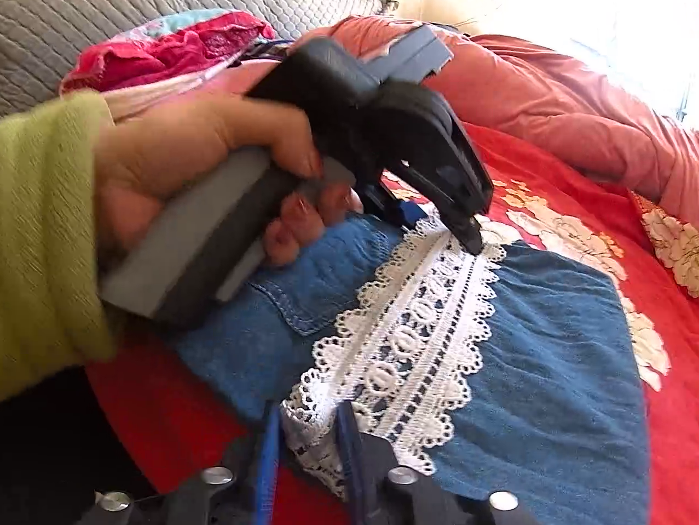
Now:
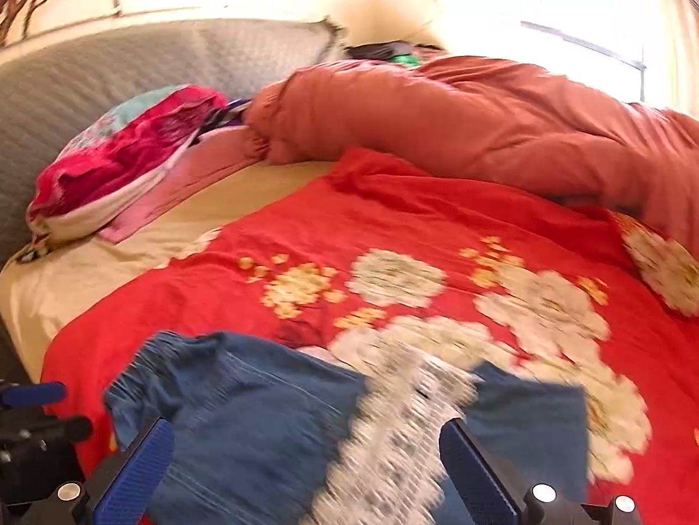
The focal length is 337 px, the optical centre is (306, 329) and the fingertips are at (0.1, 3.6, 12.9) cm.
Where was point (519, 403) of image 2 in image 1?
[552, 270]
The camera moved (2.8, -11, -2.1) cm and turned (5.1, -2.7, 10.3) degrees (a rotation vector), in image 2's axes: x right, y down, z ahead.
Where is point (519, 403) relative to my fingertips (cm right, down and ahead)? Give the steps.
Same point in image 1: (552, 270)
Lens distortion: too large to triangulate
Estimated depth ≈ 20.5 cm
Right of the camera ≈ 15.5 cm
Down from the camera ≈ 5.3 cm
Offset = (right, down, depth) - fingertips = (15.5, 5.3, 20.5) - (0.1, 3.6, 12.9) = (15.4, 1.7, 7.6) cm
Would closing now pinch that exact spot? no
